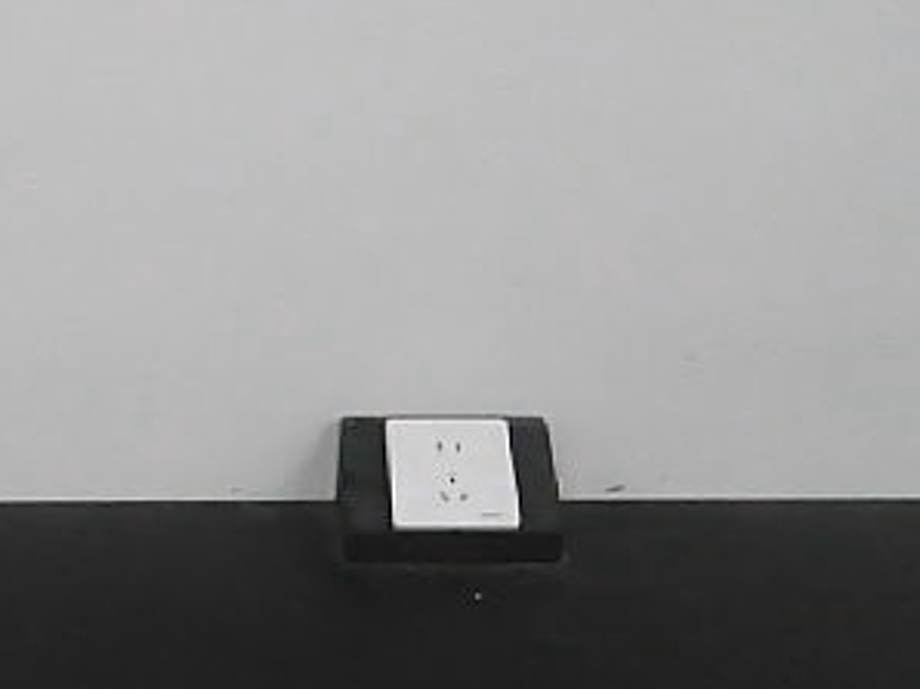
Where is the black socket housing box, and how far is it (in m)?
(412, 489), 1.026 m
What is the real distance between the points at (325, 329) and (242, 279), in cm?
6.7
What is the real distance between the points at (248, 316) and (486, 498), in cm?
20.2
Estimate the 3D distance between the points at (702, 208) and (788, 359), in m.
0.134
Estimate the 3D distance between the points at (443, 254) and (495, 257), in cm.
3.5
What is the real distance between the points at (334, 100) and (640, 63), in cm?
19.7
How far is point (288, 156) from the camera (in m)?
1.002
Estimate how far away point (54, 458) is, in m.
1.091
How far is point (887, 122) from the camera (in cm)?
100.2
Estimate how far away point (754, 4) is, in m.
0.966
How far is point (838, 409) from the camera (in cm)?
109.1
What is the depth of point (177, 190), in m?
1.009
